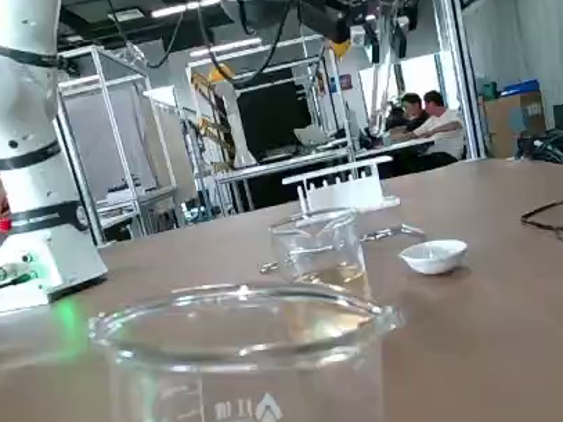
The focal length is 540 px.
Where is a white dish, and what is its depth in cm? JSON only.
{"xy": [432, 258], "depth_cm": 53.1}
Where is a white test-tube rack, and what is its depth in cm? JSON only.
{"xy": [346, 187], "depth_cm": 108.9}
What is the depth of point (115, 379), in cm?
10.9
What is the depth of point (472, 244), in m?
0.644
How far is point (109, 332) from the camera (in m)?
0.118
